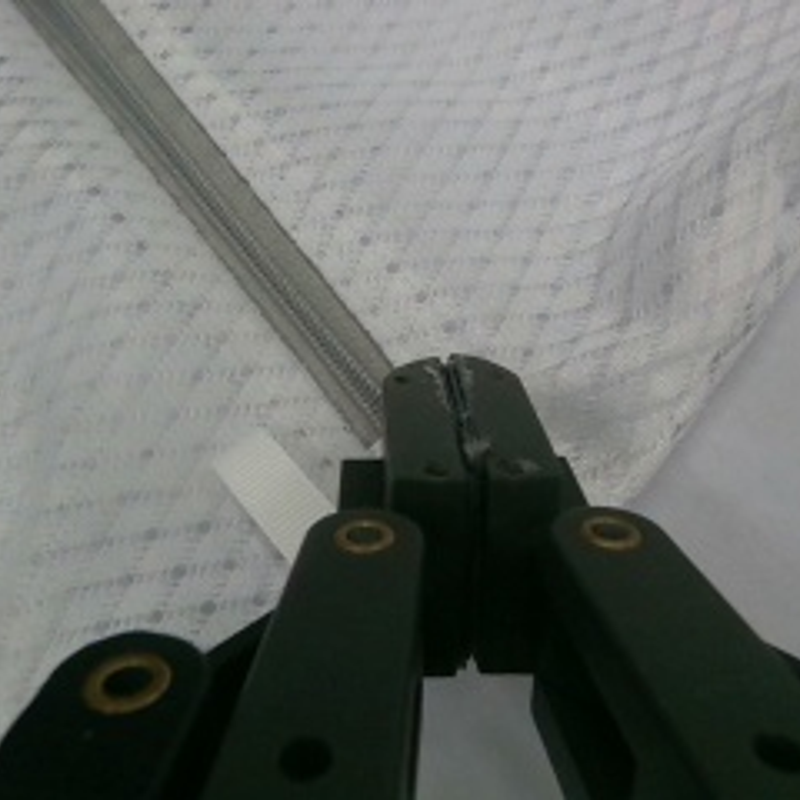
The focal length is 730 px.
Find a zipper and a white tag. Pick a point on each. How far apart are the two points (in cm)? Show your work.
Zipper: pixel (201, 185), depth ~ 13.8 cm
White tag: pixel (271, 498), depth ~ 9.5 cm
Offset across the image ~ 5.8 cm
Depth offset = 13.8 - 9.5 = 4.3 cm
Distance = sqrt(offset across the image**2 + depth offset**2) = sqrt(5.8**2 + 4.3**2) = 7.2 cm
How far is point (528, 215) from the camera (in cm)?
13.0
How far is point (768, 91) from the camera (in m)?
0.127
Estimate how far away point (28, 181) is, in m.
0.139
